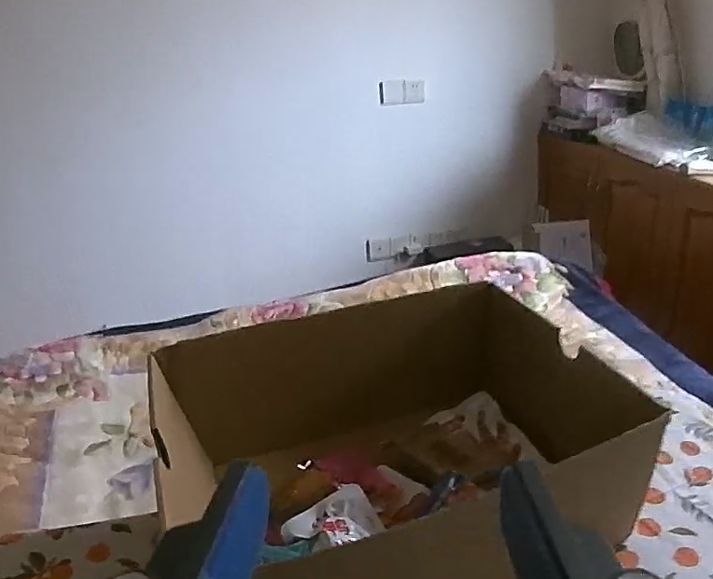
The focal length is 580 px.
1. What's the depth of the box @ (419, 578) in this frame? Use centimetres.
28.3
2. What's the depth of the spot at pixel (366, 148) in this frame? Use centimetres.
209.2
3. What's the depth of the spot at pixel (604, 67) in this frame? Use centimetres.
221.4
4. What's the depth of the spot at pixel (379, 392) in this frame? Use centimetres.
51.2
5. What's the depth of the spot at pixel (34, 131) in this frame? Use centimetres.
170.7
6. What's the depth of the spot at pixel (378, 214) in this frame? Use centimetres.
220.3
